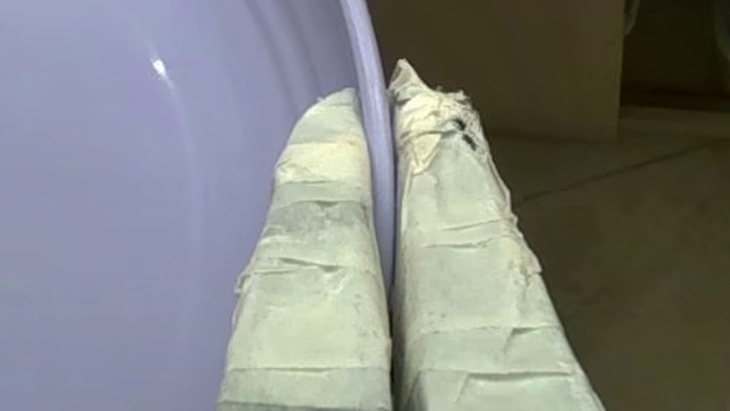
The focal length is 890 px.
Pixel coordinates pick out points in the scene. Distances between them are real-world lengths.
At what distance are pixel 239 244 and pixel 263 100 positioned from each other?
0.94 inches

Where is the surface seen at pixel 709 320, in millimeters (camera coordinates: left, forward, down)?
(-344, 918, 113)

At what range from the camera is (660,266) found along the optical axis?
0.934 meters

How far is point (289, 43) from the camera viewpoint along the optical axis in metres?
0.139

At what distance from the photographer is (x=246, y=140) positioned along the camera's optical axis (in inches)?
5.73

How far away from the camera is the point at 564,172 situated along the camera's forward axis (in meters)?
0.963

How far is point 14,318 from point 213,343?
3.9 cm

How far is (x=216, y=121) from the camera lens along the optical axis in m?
0.148

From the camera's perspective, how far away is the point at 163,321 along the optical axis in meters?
0.149

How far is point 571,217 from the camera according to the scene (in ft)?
3.146

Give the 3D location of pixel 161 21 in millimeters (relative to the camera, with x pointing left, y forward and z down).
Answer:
(36, 152, -32)

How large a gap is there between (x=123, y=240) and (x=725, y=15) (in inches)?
26.07

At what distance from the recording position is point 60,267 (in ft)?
0.510

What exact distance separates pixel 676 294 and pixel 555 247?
0.128 m

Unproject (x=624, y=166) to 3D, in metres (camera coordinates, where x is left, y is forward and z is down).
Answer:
(-0.270, 0.948, -0.042)

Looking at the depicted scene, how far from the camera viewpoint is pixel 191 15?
0.150 m
